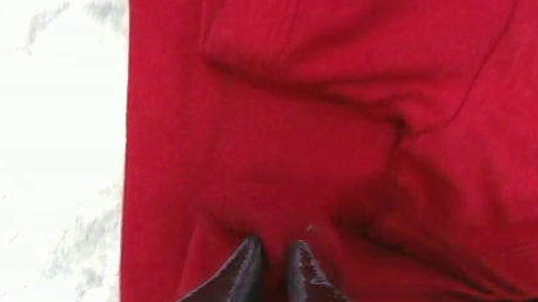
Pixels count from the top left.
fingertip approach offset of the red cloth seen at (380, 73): 7.4 cm
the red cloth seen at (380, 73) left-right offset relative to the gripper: Right 3.7 cm
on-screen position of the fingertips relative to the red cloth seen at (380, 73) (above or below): Below
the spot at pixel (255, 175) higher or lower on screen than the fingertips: Higher
